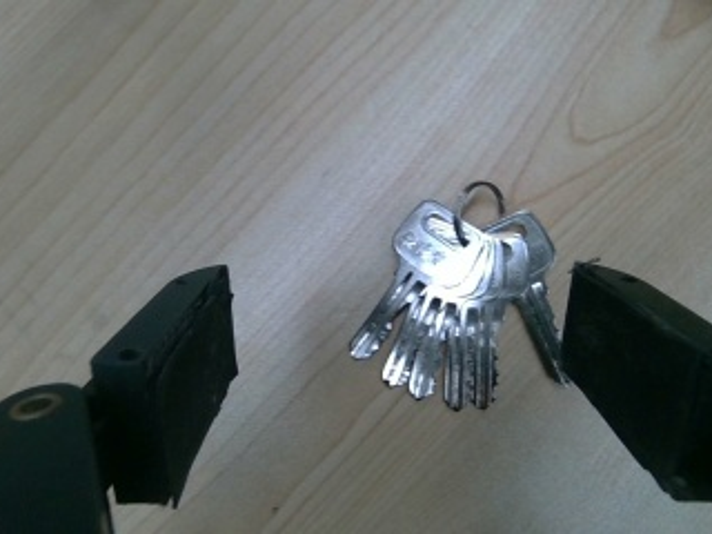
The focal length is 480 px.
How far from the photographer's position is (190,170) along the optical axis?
0.154 metres

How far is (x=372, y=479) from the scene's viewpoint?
14.2cm

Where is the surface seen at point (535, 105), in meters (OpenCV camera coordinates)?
(0.055, -0.050, 0.149)

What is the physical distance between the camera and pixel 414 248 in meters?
0.147

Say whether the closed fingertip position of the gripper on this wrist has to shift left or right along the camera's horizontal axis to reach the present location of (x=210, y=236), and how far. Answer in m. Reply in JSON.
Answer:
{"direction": "left", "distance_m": 0.054}

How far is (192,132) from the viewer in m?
0.155

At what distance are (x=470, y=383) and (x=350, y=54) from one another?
0.109 metres

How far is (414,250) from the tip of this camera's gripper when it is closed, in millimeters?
37

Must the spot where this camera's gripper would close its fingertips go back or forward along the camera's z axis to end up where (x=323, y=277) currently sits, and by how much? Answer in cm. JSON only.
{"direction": "forward", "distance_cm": 3.5}

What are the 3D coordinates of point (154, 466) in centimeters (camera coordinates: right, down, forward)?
(-2.9, 2.9, 6.9)

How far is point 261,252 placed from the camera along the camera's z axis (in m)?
0.150

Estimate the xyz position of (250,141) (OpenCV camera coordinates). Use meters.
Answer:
(-0.034, -0.040, 0.154)

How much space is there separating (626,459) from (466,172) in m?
0.095

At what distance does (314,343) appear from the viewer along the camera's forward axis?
5.78 inches

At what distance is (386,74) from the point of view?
15.3 centimetres

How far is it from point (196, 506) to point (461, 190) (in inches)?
4.93

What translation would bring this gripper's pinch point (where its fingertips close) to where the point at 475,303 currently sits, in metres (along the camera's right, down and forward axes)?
(0.027, 0.003, 0.030)

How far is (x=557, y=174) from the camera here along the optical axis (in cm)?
14.7

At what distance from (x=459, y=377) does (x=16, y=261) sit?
0.146 meters

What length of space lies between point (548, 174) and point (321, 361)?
8.9cm

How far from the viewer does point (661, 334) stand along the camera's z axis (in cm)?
7.3
